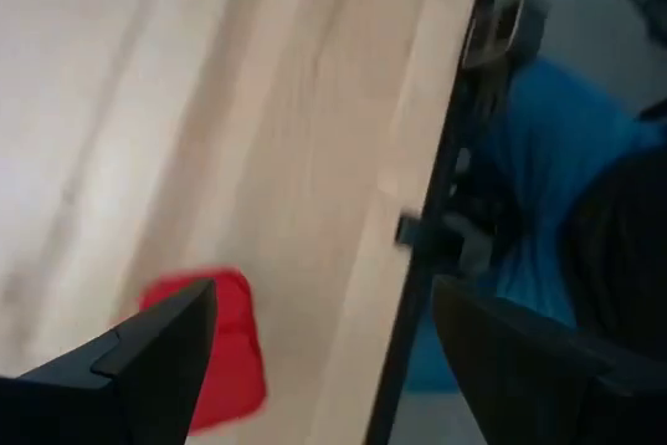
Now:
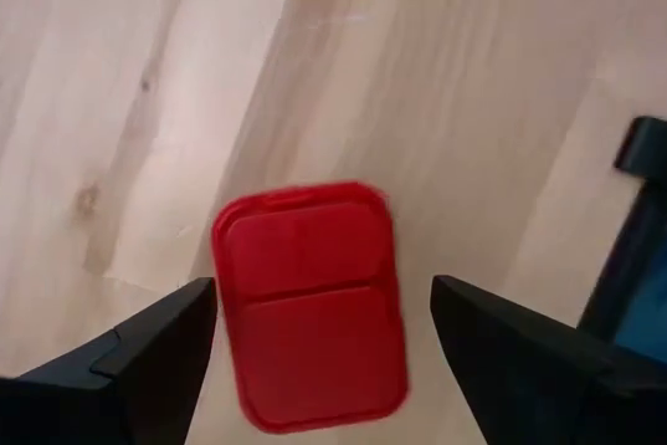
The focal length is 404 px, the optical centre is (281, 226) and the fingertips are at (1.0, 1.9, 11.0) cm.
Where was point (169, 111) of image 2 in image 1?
[90, 213]
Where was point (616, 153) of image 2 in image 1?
[395, 232]
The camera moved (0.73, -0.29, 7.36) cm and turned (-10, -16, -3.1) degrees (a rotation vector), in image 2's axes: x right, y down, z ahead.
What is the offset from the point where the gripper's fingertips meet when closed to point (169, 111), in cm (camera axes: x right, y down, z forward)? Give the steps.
In image 1: (90, 213)
Lens distortion: small
Corrected for the turn = (90, 213) rotated by (10, 16, 3.1) degrees = (215, 138)
Shift in x = 215 − 169 = 46 px
Pixels from centre = 215 − 281 = -66 px
Depth = (focal length × move right − pixels from centre × move ahead) ÷ shift = (404 × 0.73 − (-66) × 7.36) ÷ 46 = (294.92 − (-485.76)) ÷ 46 = 780.68 ÷ 46 = 17.0 cm
Right of the camera = (x − centre x) × depth ÷ focal length = (169 − 281) × 17.0 ÷ 404 = -4.7 cm
Down from the camera = (y − centre y) × depth ÷ focal length = (111 − 226) × 17.0 ÷ 404 = -4.8 cm
From the fingertips = (right, down, depth) − fingertips = (-4.7, -4.8, 17.0) − (1.0, 1.9, 11.0) = (-5.7, -6.7, 6.0) cm
Between the fingers? no
